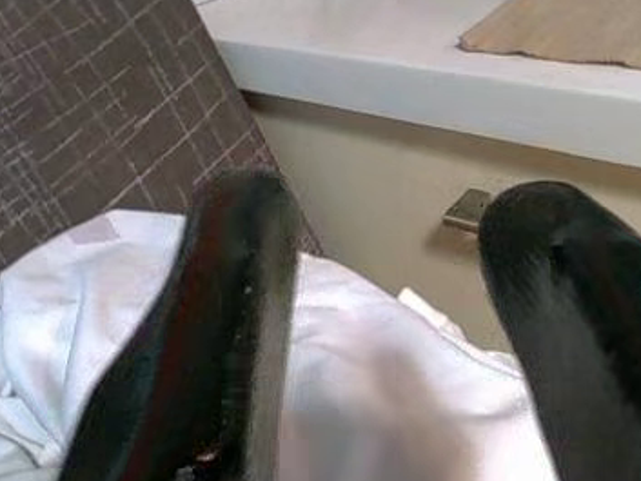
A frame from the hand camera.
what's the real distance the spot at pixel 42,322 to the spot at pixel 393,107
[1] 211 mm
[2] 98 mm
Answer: [1] 211 mm
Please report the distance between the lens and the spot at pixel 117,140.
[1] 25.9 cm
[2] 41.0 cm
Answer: [2] 41.0 cm
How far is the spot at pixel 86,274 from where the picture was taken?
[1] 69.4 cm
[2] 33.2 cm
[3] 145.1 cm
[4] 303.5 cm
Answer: [2] 33.2 cm
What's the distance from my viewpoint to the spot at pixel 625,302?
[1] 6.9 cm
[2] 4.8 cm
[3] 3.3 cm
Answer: [1] 6.9 cm
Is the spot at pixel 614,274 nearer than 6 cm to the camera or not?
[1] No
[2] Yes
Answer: [1] No
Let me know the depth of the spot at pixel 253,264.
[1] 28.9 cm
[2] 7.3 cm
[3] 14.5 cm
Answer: [2] 7.3 cm
